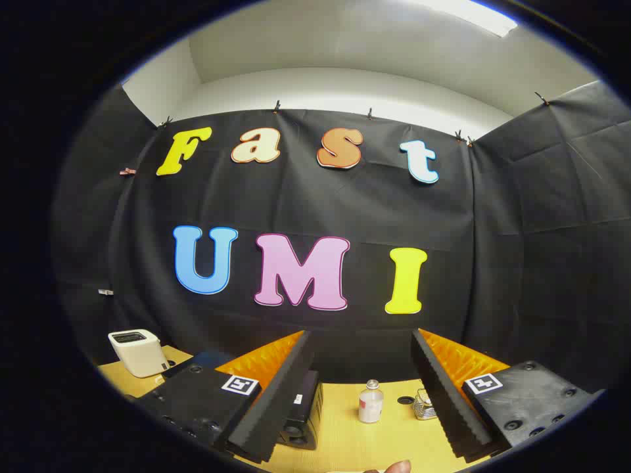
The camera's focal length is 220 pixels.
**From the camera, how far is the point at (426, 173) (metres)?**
Approx. 0.856 metres.

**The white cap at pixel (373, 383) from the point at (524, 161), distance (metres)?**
Approx. 1.061 metres.

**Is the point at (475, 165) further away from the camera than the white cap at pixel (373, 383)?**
Yes.

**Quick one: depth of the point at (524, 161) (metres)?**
Approx. 0.509 metres.

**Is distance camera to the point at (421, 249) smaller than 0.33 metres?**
No.

